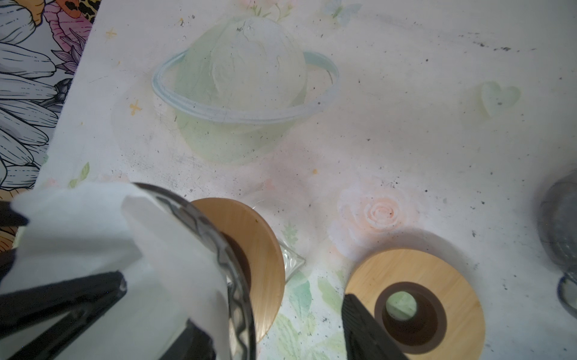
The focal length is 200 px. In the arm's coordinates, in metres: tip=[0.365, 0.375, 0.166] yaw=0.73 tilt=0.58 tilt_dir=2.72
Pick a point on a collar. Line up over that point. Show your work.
Collar: at (259, 249)
Spot straight below the gripper: (313, 243)
Offset right in the picture ≈ -0.022 m
Offset up in the picture ≈ 0.018 m, after correcting for the viewing angle (in raw pixels, the point is below the landing spot)
Picture right, in the arm's axes = (cos(yaw), sin(yaw)) = (cos(0.73), sin(0.73)) = (0.745, 0.667)
Picture up, in the arm's axes = (-sin(yaw), cos(yaw)) = (-0.667, 0.745)
Move = offset right * picture right + offset up * picture up = -0.022 * (0.745, 0.667) + 0.018 * (-0.667, 0.745) = (-0.028, -0.001) m
New position = tip + move = (0.365, 0.375) + (-0.028, -0.001) = (0.337, 0.374) m
Distance to move = sqrt((-0.028)^2 + (-0.001)^2) = 0.028 m
Already lined up (within 0.02 m)? 0.028 >= 0.02, so no
